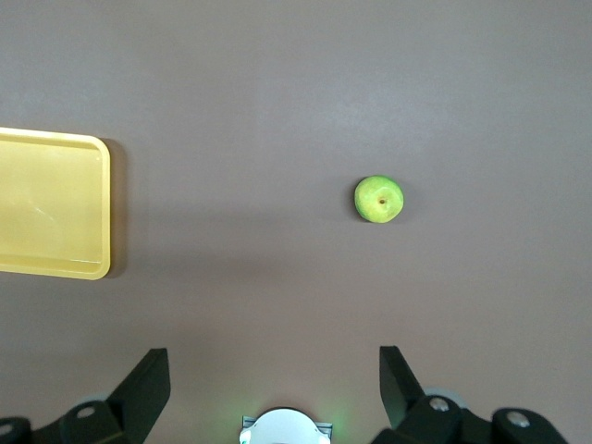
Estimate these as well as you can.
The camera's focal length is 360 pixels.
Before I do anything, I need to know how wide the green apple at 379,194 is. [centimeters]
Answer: 7.8 centimeters
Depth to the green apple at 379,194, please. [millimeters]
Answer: 586 millimeters
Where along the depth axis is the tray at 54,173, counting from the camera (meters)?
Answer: 0.654 meters
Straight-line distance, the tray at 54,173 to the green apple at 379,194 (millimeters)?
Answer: 589 millimeters
